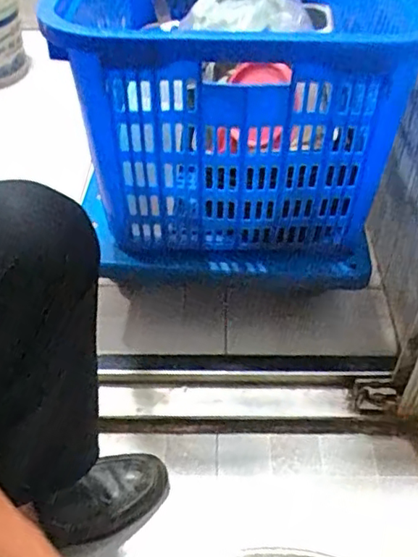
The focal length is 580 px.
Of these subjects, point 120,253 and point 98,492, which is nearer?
point 98,492

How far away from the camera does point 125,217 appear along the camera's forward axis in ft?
2.677

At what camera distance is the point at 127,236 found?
84.3 cm

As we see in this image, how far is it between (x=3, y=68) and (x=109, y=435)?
3.390 ft

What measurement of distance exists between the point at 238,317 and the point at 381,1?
52.1 cm

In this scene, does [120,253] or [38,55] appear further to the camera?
[38,55]

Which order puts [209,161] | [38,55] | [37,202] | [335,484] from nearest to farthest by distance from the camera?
[37,202] < [209,161] < [335,484] < [38,55]

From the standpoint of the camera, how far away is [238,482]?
0.818 m

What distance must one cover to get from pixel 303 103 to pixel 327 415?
17.67 inches

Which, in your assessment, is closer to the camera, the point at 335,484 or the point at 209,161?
the point at 209,161

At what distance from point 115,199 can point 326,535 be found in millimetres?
537

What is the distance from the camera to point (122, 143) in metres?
0.716

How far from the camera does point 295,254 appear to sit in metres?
0.854

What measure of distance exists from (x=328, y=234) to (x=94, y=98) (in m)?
0.373

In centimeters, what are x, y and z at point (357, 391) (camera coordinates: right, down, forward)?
(22.0, 16.8, 85.6)

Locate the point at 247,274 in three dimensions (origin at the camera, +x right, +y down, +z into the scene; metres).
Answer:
(0.058, -0.006, 0.866)

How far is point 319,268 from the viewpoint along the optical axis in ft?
2.826

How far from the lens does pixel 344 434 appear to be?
849 mm

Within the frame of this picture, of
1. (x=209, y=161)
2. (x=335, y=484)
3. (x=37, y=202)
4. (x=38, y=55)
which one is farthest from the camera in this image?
(x=38, y=55)

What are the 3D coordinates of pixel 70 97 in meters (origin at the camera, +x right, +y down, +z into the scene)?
(-0.402, -0.527, 1.696)

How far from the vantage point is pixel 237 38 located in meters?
0.590

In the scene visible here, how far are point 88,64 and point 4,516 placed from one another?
46.7 centimetres

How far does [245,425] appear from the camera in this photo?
0.867 meters
